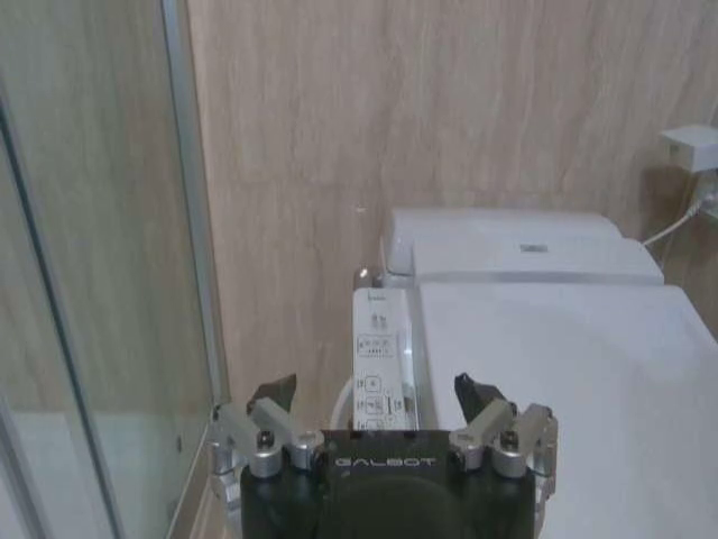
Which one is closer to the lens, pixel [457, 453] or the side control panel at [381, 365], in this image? Pixel [457, 453]
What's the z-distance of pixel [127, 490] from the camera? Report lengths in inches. 24.5 in
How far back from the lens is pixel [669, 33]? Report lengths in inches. 27.9 in
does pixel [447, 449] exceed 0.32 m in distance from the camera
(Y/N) N
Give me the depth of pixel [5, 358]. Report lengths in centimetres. 38.6 cm
